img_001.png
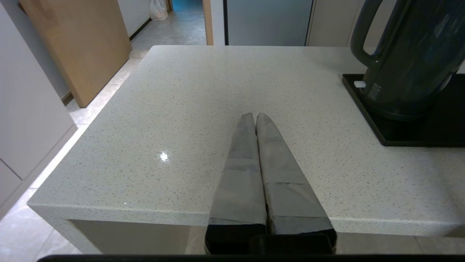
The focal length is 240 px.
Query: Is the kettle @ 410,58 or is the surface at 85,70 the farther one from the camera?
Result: When the kettle @ 410,58 and the surface at 85,70 are compared by camera distance, the farther is the surface at 85,70.
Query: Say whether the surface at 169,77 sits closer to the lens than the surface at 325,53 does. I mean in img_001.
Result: Yes
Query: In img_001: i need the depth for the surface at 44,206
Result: As far as I can tell, the surface at 44,206 is 0.355 metres from the camera.
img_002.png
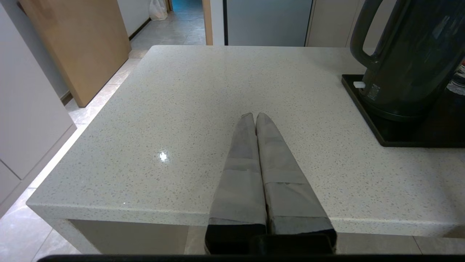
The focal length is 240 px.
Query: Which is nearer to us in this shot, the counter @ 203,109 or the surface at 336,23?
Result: When the counter @ 203,109 and the surface at 336,23 are compared by distance to the camera, the closer is the counter @ 203,109.
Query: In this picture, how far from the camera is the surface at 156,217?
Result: The camera sees the surface at 156,217 at a depth of 0.343 metres.
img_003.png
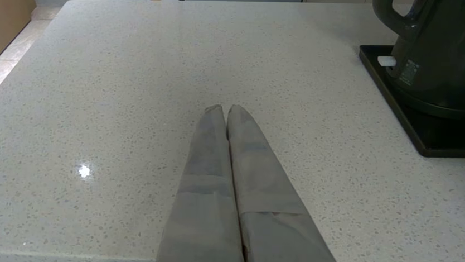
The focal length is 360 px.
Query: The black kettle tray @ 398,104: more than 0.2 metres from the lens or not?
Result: Yes
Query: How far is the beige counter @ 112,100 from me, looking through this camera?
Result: As far as I can tell, the beige counter @ 112,100 is 0.495 metres from the camera.
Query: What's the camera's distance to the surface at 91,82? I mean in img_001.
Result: The surface at 91,82 has a depth from the camera of 2.239 metres.
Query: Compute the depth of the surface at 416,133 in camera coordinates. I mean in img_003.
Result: The range from the camera to the surface at 416,133 is 0.461 metres.
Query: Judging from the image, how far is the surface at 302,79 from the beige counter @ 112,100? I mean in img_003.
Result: In the real scene, the surface at 302,79 and the beige counter @ 112,100 are separated by 0.283 metres, point to point.
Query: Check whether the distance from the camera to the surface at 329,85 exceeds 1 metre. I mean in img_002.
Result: No
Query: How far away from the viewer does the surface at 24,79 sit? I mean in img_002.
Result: Seen from the camera, the surface at 24,79 lies at a depth of 1.449 metres.
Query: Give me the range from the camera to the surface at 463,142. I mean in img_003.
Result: From the lens, the surface at 463,142 is about 0.455 metres away.
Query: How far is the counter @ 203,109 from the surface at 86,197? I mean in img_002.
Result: The counter @ 203,109 and the surface at 86,197 are 0.268 metres apart.
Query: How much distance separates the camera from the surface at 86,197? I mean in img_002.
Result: Relative to the camera, the surface at 86,197 sits at a depth of 0.358 metres.
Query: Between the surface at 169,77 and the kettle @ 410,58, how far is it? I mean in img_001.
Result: The 3D distance between the kettle @ 410,58 and the surface at 169,77 comes to 0.523 metres.
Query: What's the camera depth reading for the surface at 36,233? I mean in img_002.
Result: The camera sees the surface at 36,233 at a depth of 1.299 metres.
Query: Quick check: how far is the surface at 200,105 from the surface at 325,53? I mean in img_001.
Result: The 3D distance between the surface at 200,105 and the surface at 325,53 comes to 0.443 metres.
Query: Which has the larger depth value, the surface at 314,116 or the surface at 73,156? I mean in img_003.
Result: When the surface at 314,116 and the surface at 73,156 are compared by camera distance, the farther is the surface at 314,116.
